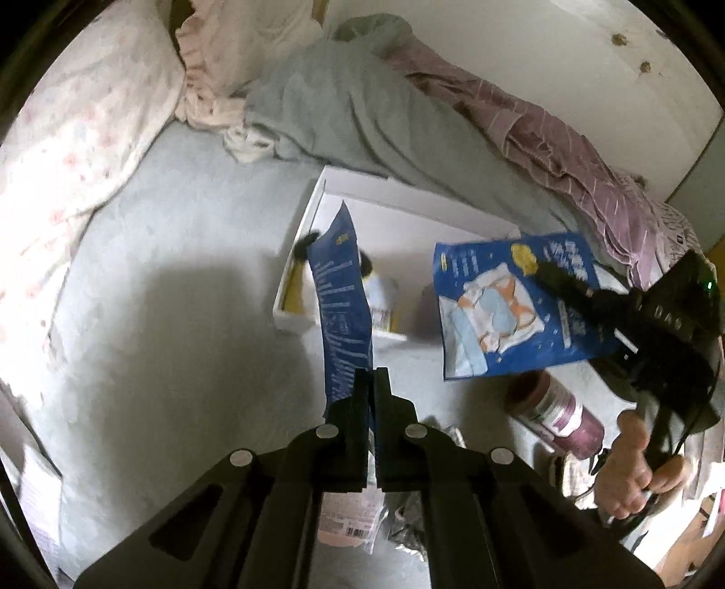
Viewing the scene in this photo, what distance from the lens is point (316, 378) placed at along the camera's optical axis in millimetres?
221

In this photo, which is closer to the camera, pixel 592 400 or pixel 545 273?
pixel 545 273

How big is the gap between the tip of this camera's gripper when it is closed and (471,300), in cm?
8.6

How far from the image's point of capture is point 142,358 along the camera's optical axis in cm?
18.3

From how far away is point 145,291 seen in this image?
0.21 metres

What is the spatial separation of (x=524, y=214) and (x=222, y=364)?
1.416ft

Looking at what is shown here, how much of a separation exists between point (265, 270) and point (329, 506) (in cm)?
21.6

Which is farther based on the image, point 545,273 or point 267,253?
point 267,253

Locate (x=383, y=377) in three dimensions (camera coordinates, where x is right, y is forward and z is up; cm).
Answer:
(0.6, 11.1, -3.0)

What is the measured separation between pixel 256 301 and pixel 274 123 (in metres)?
0.25

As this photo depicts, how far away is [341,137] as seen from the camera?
314mm

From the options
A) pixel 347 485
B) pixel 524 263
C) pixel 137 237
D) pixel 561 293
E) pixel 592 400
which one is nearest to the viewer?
pixel 347 485

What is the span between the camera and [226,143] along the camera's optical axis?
1.065 ft

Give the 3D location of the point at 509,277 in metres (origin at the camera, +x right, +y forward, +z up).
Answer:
(0.094, 0.167, 0.017)

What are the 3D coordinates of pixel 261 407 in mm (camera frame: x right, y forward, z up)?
(-84, 197, -82)

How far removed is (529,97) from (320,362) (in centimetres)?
124.3

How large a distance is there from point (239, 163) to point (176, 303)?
22.7 centimetres

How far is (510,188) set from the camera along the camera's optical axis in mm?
340

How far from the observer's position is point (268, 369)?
0.21m

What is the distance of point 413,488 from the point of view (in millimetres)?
65

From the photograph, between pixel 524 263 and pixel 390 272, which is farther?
pixel 390 272

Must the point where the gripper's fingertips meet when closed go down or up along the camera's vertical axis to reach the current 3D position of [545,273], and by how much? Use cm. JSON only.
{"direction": "up", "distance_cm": 5.5}

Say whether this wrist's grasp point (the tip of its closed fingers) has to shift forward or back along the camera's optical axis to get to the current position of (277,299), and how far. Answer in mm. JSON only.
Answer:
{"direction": "forward", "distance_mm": 76}

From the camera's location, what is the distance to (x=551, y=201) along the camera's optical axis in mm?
343

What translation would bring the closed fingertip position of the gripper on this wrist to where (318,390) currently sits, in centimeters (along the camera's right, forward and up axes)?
(-4.0, 8.6, -3.5)

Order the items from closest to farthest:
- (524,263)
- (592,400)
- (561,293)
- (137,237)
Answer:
(561,293)
(524,263)
(137,237)
(592,400)

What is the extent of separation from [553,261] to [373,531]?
0.775 ft
